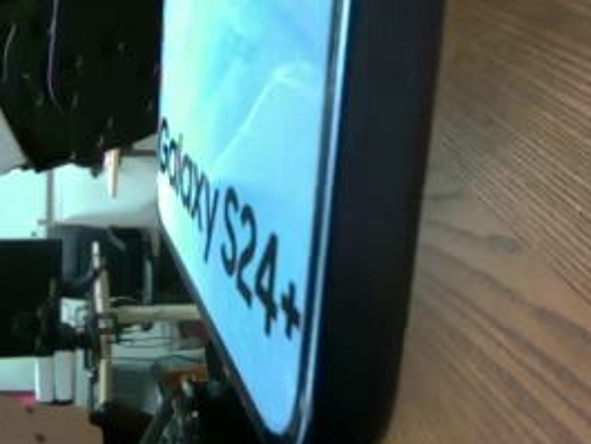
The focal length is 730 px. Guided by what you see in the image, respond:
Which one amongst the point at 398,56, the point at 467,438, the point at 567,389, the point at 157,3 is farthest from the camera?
the point at 467,438

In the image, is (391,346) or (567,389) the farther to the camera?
(567,389)

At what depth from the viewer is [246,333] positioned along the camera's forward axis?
0.225ft

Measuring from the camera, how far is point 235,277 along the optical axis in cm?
7.2

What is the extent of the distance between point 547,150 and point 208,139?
216mm

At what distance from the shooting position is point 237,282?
0.071 metres

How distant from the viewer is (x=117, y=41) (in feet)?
0.695

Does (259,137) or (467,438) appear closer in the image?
(259,137)

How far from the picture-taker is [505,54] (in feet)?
0.961

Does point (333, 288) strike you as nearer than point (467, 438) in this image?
Yes

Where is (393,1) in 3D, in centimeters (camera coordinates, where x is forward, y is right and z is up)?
(4.7, 0.6, 1.5)

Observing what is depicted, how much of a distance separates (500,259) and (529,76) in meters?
0.074

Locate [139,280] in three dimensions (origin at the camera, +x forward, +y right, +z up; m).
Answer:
(3.141, -0.680, -0.247)

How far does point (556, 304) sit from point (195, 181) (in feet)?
0.694

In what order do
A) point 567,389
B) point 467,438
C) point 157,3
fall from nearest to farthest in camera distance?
1. point 157,3
2. point 567,389
3. point 467,438

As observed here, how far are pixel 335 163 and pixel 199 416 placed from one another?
1.67 inches

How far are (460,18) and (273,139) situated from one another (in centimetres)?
28.7

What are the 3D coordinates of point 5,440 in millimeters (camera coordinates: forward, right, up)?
(365, -146, -109)

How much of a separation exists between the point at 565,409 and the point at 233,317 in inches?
8.89

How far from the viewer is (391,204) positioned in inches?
2.01

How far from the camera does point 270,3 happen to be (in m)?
0.061

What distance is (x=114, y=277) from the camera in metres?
3.095

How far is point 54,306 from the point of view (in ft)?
8.551
